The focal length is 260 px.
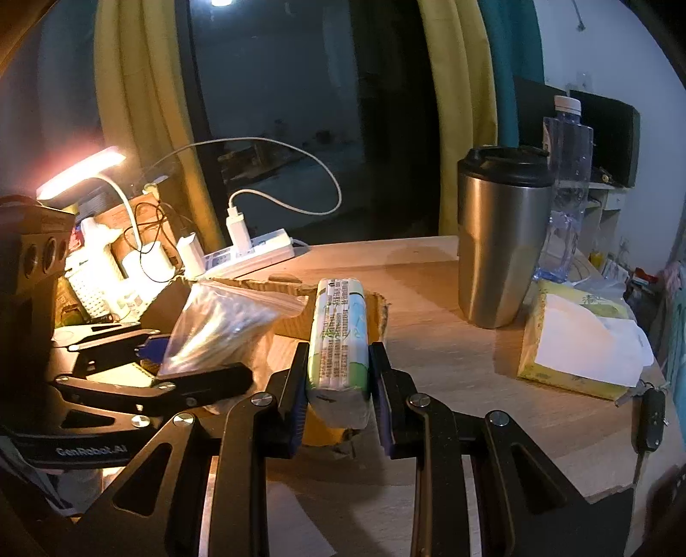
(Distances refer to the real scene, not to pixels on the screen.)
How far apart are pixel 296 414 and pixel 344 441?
0.065 metres

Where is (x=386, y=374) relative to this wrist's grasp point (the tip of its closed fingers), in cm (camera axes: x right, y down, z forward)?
(1.6, -0.2, -3.8)

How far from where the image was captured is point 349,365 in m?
0.094

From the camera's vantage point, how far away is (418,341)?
245 mm

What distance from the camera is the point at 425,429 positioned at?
61 millimetres

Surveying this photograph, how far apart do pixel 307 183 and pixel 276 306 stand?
26.35 inches

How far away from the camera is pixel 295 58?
57.1 centimetres

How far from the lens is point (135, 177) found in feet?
1.384

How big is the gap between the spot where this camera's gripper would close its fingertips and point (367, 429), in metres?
0.097

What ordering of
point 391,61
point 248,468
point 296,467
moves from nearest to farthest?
point 248,468 → point 296,467 → point 391,61

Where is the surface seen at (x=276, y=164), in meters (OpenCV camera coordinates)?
(-0.175, -0.327, 0.682)

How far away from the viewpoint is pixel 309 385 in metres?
0.091

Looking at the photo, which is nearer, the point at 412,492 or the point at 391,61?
the point at 412,492

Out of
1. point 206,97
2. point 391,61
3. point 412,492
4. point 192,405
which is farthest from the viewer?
point 391,61

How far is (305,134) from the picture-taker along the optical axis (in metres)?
0.696

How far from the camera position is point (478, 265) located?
0.687 ft

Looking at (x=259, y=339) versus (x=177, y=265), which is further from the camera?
(x=177, y=265)

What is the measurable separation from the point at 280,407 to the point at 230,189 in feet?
2.297

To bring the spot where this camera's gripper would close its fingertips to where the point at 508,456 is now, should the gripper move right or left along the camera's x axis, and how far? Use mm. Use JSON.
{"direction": "right", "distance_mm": 43}

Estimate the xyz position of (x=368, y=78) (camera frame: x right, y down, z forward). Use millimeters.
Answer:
(90, -625, 640)

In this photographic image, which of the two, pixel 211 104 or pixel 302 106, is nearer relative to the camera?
pixel 211 104

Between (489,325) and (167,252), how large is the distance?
1.748 ft

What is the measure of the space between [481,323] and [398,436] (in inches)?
8.44

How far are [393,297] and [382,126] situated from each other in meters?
0.650

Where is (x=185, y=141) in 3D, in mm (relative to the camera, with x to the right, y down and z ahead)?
(-307, -279, 409)

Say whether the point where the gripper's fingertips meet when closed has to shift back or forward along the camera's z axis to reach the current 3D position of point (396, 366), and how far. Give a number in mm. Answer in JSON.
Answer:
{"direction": "forward", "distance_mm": 98}

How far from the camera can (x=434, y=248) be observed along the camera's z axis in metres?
0.377
